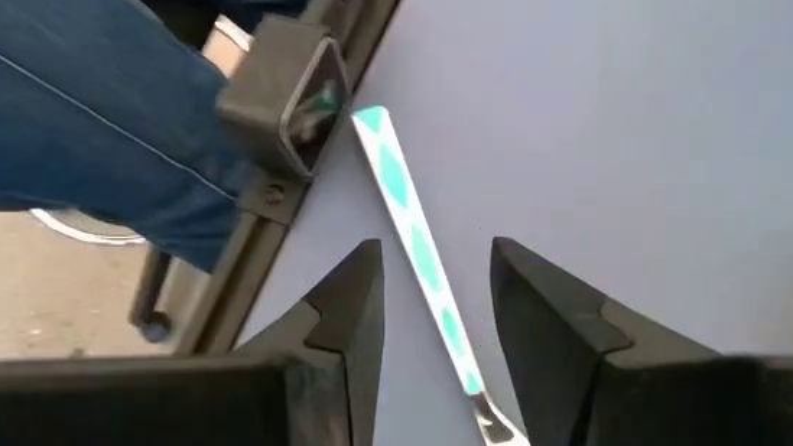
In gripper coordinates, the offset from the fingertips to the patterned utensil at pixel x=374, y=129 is 0.016 m to the left, 0.008 m up and 0.109 m forward.
